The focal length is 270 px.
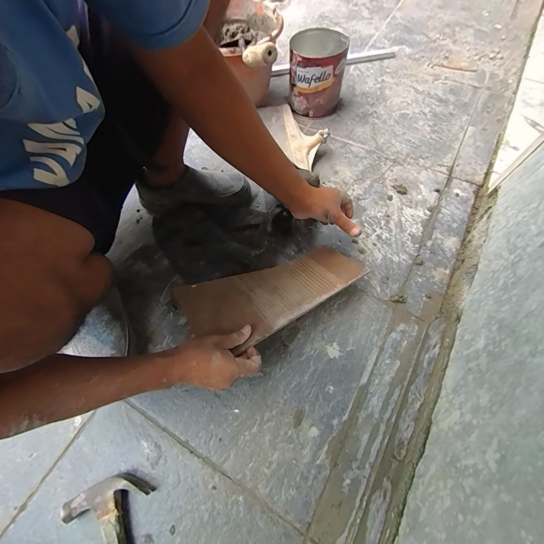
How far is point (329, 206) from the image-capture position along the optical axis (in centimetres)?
45.1

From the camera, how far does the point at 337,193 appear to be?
18.60 inches

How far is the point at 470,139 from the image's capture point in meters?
0.744

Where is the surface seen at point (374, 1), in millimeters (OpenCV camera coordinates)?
(427, -1122, 1120)

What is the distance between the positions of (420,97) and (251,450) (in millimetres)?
1037

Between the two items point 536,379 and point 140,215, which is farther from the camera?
point 140,215

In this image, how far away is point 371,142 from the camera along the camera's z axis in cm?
75.2

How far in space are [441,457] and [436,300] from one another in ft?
1.043

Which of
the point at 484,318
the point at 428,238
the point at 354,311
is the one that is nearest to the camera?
the point at 484,318

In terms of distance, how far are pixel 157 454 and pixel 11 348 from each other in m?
0.381

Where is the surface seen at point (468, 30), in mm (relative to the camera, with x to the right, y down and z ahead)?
(714, -881, 982)

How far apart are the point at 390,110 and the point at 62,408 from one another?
3.308 ft

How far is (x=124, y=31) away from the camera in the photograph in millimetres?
248

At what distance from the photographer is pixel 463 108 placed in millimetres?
799

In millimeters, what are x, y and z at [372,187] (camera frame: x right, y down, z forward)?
(252, -212, 678)

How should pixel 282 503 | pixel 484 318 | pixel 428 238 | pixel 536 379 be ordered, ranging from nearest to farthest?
pixel 536 379
pixel 484 318
pixel 282 503
pixel 428 238

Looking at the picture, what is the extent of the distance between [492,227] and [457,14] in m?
1.112

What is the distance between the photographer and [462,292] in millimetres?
501

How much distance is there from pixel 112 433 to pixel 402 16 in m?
1.618

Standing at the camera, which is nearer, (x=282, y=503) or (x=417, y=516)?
(x=417, y=516)

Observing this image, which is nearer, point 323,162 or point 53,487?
point 53,487

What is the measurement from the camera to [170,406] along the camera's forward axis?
1.570 feet

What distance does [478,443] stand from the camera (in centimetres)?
26.7
